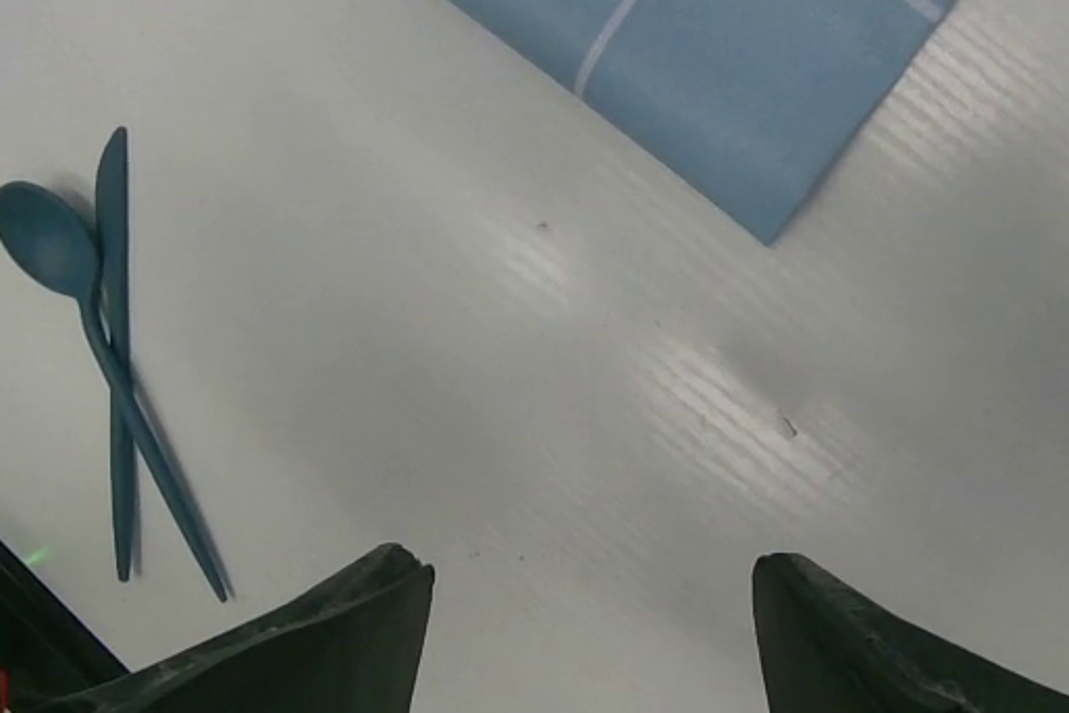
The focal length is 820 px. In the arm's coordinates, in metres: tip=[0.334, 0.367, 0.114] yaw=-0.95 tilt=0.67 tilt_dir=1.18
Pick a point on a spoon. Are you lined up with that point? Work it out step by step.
Spoon: at (46, 233)
Spot straight below the gripper: (724, 424)
Offset right in the image ≈ -0.263 m
Offset up in the image ≈ 0.048 m
Image right, in the arm's axes = (cos(yaw), sin(yaw)) = (cos(-0.95), sin(-0.95)) = (0.582, -0.813)
Image up, in the arm's axes = (-sin(yaw), cos(yaw)) = (0.813, 0.582)
Move = offset right * image right + offset up * image up = -0.263 * (0.582, -0.813) + 0.048 * (0.813, 0.582) = (-0.114, 0.242) m
New position = tip + move = (0.334, 0.367) + (-0.114, 0.242) = (0.220, 0.609) m
Distance to move = sqrt((-0.114)^2 + 0.242^2) = 0.268 m
Lined up (within 0.02 m)? 0.268 >= 0.02, so no
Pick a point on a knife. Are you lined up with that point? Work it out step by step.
Knife: at (111, 181)
Spot straight below the gripper: (724, 424)
Offset right in the image ≈ -0.234 m
Offset up in the image ≈ 0.067 m
Image right, in the arm's axes = (cos(yaw), sin(yaw)) = (cos(-0.95), sin(-0.95)) = (0.582, -0.813)
Image up, in the arm's axes = (-sin(yaw), cos(yaw)) = (0.813, 0.582)
Move = offset right * image right + offset up * image up = -0.234 * (0.582, -0.813) + 0.067 * (0.813, 0.582) = (-0.082, 0.229) m
New position = tip + move = (0.334, 0.367) + (-0.082, 0.229) = (0.252, 0.596) m
Distance to move = sqrt((-0.082)^2 + 0.229^2) = 0.243 m
Lined up (within 0.02 m)? 0.243 >= 0.02, so no
